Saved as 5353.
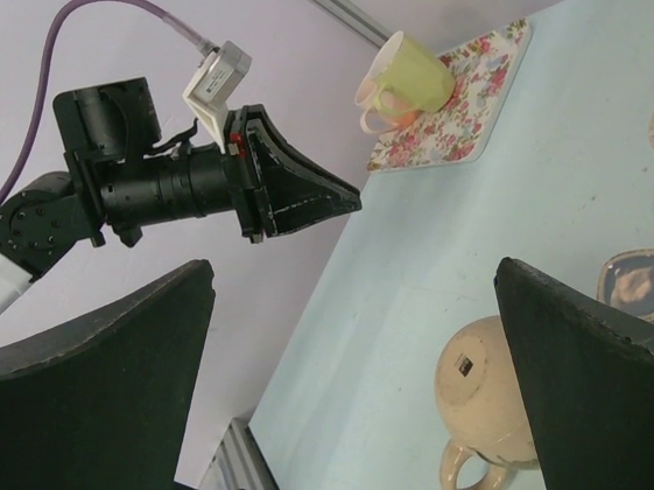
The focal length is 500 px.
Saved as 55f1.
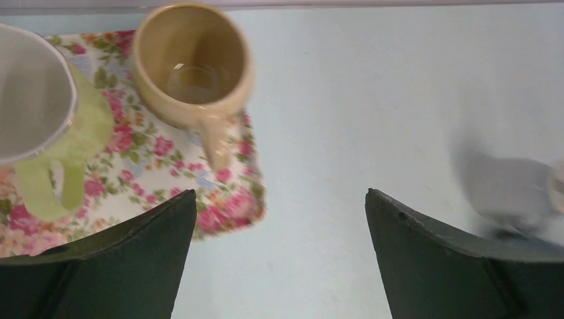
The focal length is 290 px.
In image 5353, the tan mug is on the right.
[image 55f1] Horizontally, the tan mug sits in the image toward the left.
